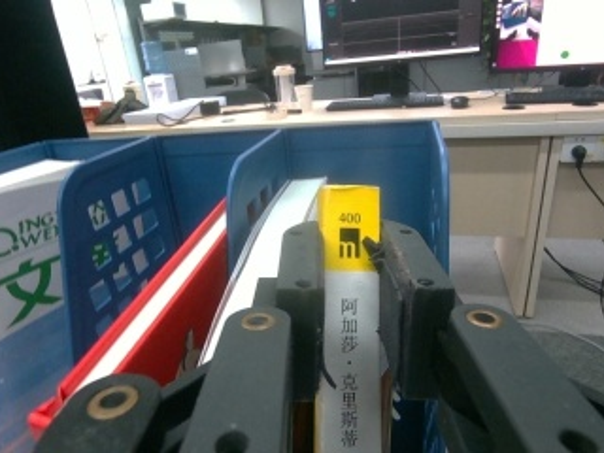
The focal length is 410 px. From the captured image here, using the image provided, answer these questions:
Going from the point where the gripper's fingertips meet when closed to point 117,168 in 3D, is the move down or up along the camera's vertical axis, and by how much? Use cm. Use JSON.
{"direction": "up", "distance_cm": 3.8}

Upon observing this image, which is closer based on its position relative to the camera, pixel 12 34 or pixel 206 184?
pixel 206 184

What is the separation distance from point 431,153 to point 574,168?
4.186ft

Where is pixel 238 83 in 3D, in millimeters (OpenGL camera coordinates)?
(-756, 1705, -4923)

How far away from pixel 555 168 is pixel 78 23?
4.413 metres

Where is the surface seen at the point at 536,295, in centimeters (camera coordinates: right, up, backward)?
(93.7, -27.5, -160.9)

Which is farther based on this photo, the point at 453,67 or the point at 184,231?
the point at 453,67

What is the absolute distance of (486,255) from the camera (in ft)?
6.358

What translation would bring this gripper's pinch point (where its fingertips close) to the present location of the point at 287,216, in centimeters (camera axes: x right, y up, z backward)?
(-1.7, 1.2, -7.5)

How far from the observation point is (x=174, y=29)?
4773 mm

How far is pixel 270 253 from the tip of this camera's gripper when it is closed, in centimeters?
4.6

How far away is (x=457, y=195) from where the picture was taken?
1.364 meters

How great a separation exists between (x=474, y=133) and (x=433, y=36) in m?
0.544

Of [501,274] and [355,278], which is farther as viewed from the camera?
[501,274]

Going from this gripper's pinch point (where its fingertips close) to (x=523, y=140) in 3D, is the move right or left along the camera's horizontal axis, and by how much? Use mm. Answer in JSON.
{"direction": "right", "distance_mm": 667}

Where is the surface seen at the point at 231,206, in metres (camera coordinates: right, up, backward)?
(-0.028, 0.008, -0.164)

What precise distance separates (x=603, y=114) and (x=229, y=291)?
4.623ft

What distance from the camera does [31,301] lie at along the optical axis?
0.224 meters

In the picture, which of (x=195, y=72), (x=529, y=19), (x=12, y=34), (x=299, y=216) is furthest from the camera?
(x=195, y=72)

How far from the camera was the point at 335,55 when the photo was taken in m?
1.664

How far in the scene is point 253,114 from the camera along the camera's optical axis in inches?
65.58

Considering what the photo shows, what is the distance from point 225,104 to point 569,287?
67.19 inches

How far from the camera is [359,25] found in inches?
62.94

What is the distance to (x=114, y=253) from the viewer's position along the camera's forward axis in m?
0.217

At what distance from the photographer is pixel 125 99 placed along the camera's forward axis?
1867 millimetres

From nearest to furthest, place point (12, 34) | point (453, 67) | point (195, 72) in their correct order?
point (12, 34), point (453, 67), point (195, 72)

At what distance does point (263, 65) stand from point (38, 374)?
16.621 ft
